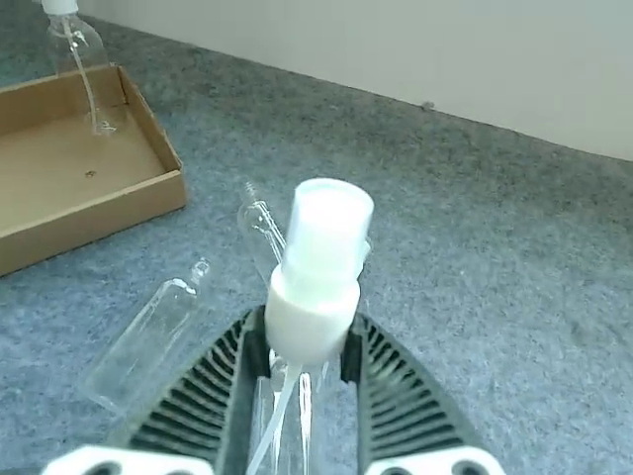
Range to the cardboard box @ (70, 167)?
The camera is separated from the cardboard box @ (70, 167) by 37.8 cm.
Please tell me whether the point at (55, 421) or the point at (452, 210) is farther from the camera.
Between the point at (55, 421) and the point at (452, 210), the one lying at greater depth is the point at (452, 210).
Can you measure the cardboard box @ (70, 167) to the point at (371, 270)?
The point at (371, 270) lies at a distance from the cardboard box @ (70, 167) of about 26.7 cm.
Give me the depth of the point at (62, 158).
The point at (62, 158) sits 38.2 cm from the camera.
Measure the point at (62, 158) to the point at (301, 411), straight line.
A straight line from the point at (62, 158) to the point at (301, 411) would be 29.0 cm long.
